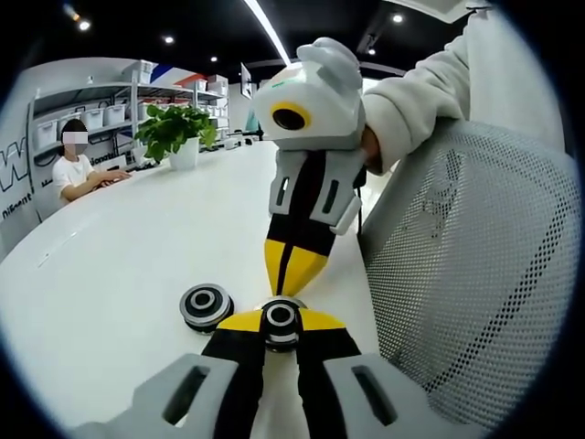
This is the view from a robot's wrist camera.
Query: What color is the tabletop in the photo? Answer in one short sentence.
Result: The tabletop is white.
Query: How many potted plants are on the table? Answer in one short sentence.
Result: There is one potted plant on the table.
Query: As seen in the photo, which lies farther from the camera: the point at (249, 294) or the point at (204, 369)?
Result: point at (249, 294)
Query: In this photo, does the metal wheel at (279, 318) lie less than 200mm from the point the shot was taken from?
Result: yes
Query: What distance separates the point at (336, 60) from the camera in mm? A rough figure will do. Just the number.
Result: 88
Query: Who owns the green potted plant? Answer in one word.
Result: Unknown
